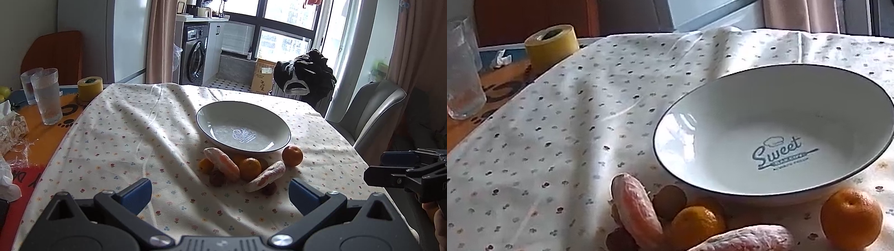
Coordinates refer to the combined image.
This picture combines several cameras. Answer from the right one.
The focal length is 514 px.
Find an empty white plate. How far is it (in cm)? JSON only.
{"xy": [778, 137], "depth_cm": 46.4}
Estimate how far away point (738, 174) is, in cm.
42.8
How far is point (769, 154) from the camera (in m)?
0.444
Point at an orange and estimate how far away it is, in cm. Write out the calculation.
Pixel: (697, 224)
Endpoints: (668, 238), (716, 214)
Span in pixels = sqrt((716 - 668)**2 + (238 - 214)**2) = 54 px
Real span ~ 3.8 cm
Distance = focal length * real span / span in pixels = 514 * 3.8 / 54 = 36.2 cm
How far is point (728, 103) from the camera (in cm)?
49.8
